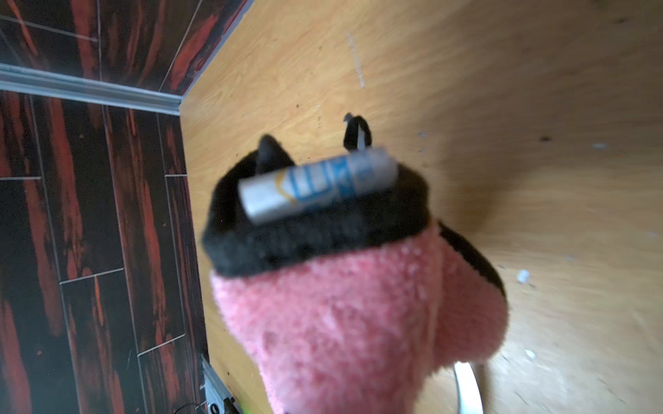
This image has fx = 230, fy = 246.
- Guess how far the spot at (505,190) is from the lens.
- Approx. 14.3cm
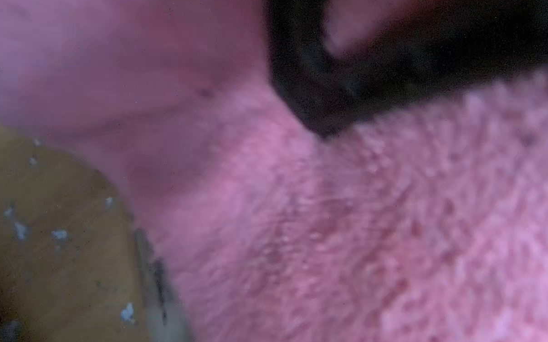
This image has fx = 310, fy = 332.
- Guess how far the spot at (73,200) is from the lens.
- Approx. 12.5cm
